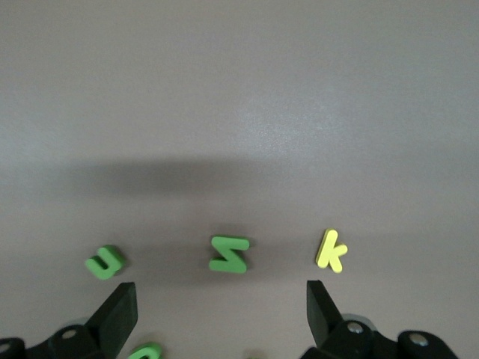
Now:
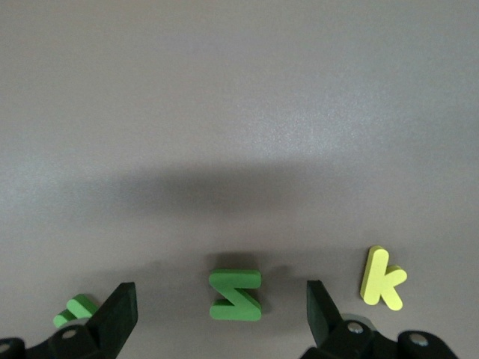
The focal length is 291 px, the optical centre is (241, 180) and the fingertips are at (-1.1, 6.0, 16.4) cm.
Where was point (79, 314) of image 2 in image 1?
[107, 259]
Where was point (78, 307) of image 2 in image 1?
[107, 253]
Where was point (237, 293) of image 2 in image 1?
[231, 253]
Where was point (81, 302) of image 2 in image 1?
[109, 250]
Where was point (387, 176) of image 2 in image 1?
[343, 181]
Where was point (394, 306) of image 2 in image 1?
[336, 270]
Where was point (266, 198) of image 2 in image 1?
[256, 186]
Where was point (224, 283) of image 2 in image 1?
[221, 245]
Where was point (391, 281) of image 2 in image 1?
[337, 252]
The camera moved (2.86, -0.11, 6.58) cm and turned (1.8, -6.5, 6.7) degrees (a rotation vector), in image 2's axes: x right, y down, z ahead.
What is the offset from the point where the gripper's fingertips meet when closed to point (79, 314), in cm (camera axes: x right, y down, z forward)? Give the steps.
In image 1: (107, 259)
Lens distortion: small
With the camera's turn undone = (107, 259) rotated by (-1.8, 6.5, -6.7) degrees = (154, 278)
Shift in x = 154 - 79 = 75 px
Pixels from centre = 154 - 241 = -87 px
Depth = (focal length · move right - pixels from centre · move ahead) / shift = (291 · 2.86 - (-87) · 6.58) / 75 = (832.26 - (-572.46)) / 75 = 1404.72 / 75 = 18.7 cm
Right of the camera = (x - centre x) · depth / focal length = (79 - 241) · 18.7 / 291 = -10.4 cm
Down from the camera = (y - centre y) · depth / focal length = (314 - 180) · 18.7 / 291 = 8.6 cm
Offset = (right, down, depth) - fingertips = (-10.4, 8.6, 18.7) - (-1.1, 6.0, 16.4) = (-9.3, 2.6, 2.3) cm
Between the fingers? no
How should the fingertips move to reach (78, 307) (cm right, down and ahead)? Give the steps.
In image 1: (107, 253)
Lens distortion: small
With the camera's turn undone = (107, 253) rotated by (-1.8, 6.5, -6.7) degrees = (154, 272)
Shift in x = 154 - 78 = 76 px
Pixels from centre = 154 - 241 = -87 px
Depth = (focal length · move right - pixels from centre · move ahead) / shift = (291 · 2.86 - (-87) · 6.58) / 76 = (832.26 - (-572.46)) / 76 = 1404.72 / 76 = 18.5 cm
Right of the camera = (x - centre x) · depth / focal length = (78 - 241) · 18.5 / 291 = -10.4 cm
Down from the camera = (y - centre y) · depth / focal length = (307 - 180) · 18.5 / 291 = 8.1 cm
Offset = (right, down, depth) - fingertips = (-10.4, 8.1, 18.5) - (-1.1, 6.0, 16.4) = (-9.3, 2.1, 2.1) cm
Between the fingers? no
